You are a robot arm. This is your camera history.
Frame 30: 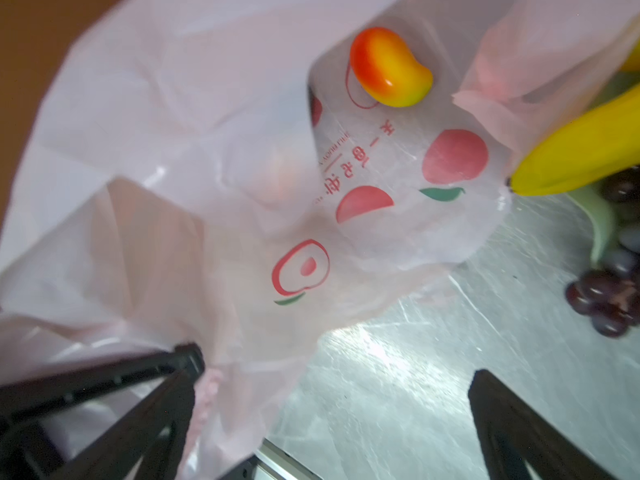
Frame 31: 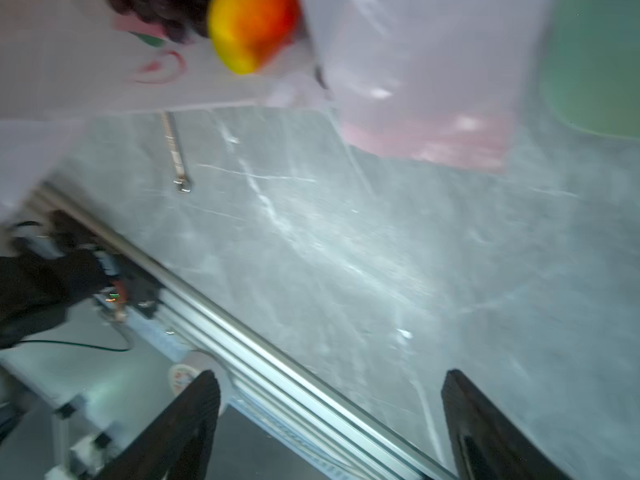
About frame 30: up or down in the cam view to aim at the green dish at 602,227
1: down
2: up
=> 2: up
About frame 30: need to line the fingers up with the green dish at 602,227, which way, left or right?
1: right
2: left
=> 1: right
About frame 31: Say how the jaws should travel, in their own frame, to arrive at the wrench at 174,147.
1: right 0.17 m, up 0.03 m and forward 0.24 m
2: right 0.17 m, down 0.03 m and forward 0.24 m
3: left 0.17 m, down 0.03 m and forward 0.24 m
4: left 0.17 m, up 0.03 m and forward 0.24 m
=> 4: left 0.17 m, up 0.03 m and forward 0.24 m
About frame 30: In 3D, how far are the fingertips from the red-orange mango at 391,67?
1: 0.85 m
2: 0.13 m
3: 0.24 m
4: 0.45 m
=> 3: 0.24 m
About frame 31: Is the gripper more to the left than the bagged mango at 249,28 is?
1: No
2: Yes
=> 1: No
